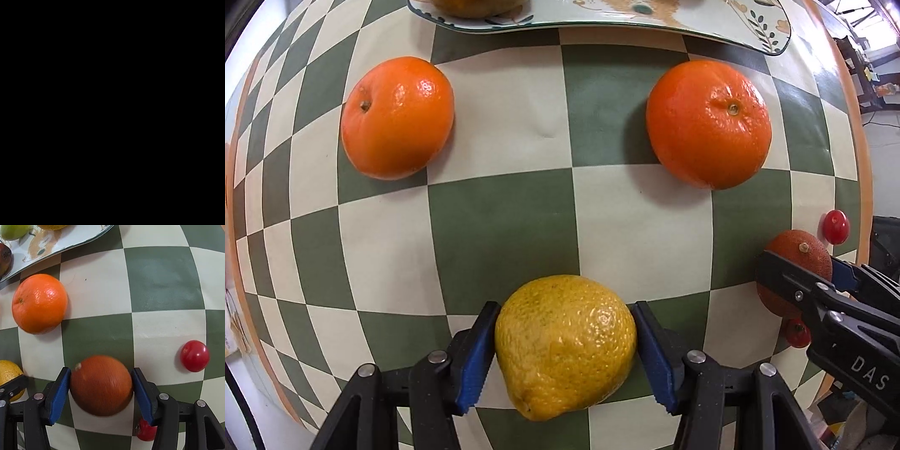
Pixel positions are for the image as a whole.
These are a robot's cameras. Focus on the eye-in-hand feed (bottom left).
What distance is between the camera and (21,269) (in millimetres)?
122

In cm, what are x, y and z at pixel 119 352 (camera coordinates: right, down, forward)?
(0.7, 1.5, 13.4)

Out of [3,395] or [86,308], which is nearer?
[3,395]

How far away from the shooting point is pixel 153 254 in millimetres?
119

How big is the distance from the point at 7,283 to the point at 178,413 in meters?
0.278

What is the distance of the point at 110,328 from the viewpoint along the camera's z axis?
0.440 ft

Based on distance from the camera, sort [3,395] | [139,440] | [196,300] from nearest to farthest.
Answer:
[3,395], [196,300], [139,440]

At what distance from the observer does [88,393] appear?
0.088 m

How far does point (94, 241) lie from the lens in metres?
0.130

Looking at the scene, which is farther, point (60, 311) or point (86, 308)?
point (86, 308)

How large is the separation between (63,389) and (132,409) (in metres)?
0.086

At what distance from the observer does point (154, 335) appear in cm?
12.6

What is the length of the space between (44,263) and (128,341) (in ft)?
0.501

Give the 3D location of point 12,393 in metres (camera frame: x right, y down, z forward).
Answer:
(-0.105, 0.061, 0.103)

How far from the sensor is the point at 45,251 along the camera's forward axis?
0.440ft

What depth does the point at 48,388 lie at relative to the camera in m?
0.083

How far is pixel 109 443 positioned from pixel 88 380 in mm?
130
